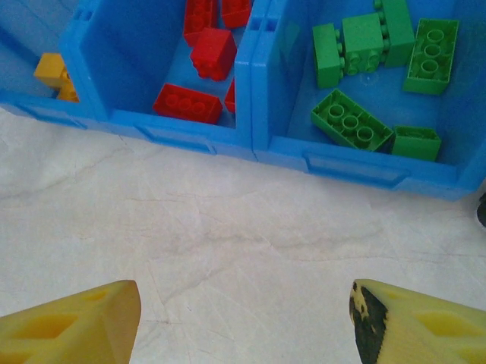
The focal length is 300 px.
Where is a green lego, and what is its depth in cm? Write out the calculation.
Location: (346, 123)
Edge pixels: (319, 102), (378, 147)
Span in pixels = sqrt((378 - 319)^2 + (147 - 102)^2) = 74 px
True span ≈ 6.4 cm
Depth = focal length * true span / span in pixels = 300 * 6.4 / 74 = 25.9 cm
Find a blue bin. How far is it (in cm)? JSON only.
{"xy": [285, 92], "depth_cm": 24.8}
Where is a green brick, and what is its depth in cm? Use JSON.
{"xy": [328, 48], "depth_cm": 26.9}
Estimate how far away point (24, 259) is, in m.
0.316
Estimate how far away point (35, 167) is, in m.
0.351
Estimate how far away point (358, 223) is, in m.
0.252
